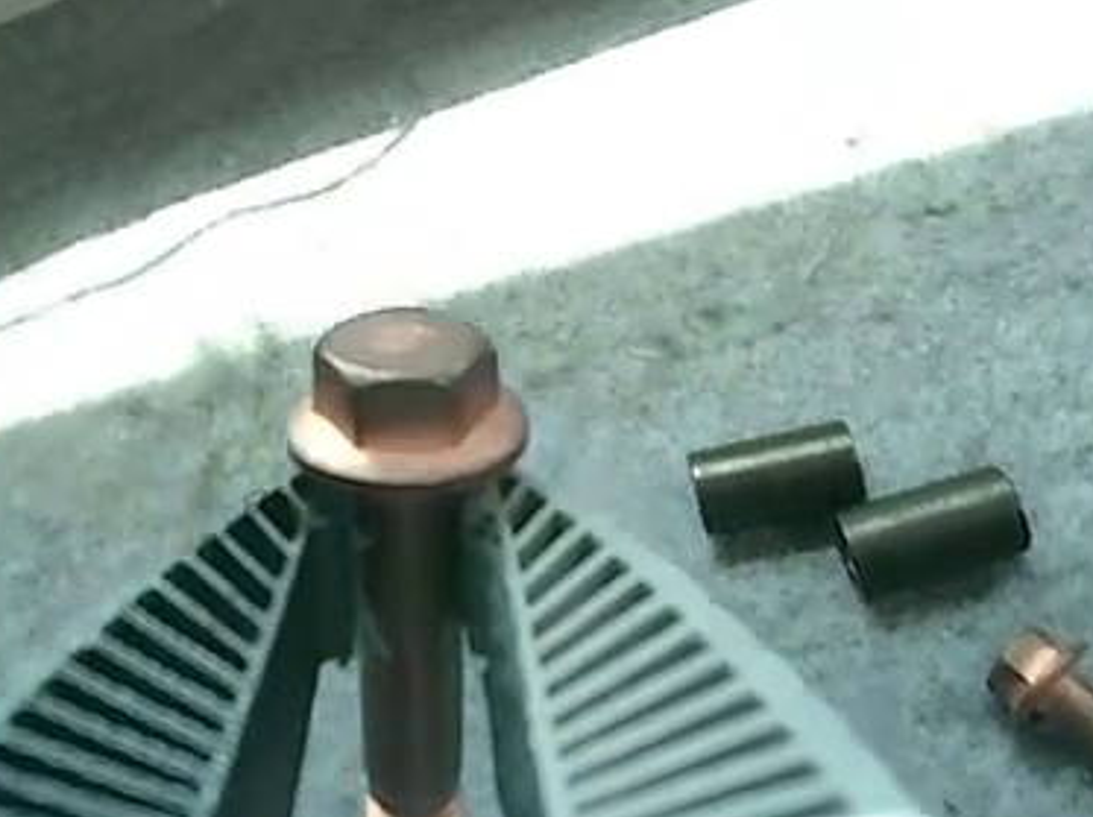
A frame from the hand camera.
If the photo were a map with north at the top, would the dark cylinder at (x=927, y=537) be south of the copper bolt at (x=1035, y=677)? no
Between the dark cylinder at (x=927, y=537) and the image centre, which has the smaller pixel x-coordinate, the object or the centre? the centre
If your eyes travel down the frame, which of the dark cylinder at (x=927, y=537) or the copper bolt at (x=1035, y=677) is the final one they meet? the copper bolt
